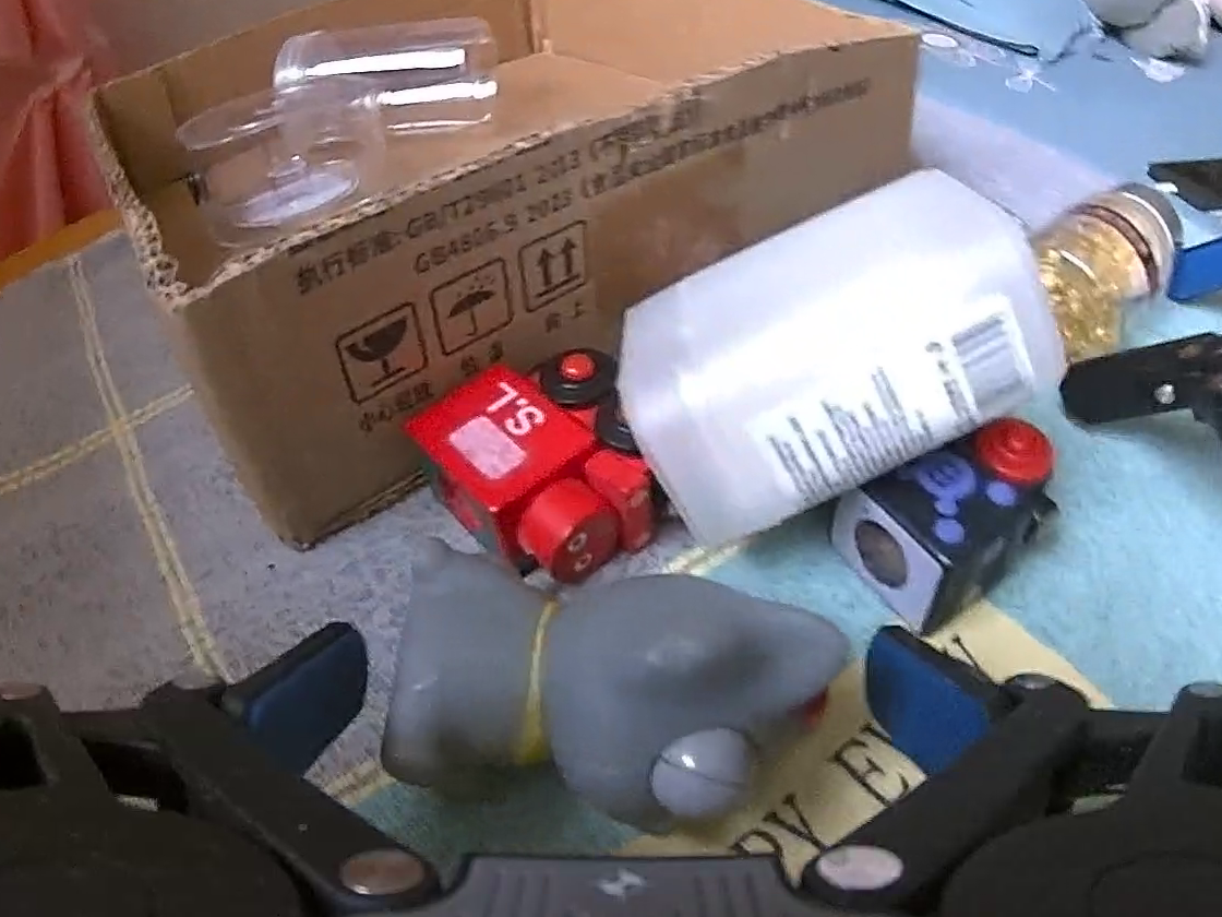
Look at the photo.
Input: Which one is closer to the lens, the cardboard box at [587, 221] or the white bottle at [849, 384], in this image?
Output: The white bottle.
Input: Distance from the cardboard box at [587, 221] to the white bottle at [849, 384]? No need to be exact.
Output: 8 cm.
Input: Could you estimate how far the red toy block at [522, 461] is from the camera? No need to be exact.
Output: 17 cm.
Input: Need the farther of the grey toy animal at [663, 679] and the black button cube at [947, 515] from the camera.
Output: The black button cube.
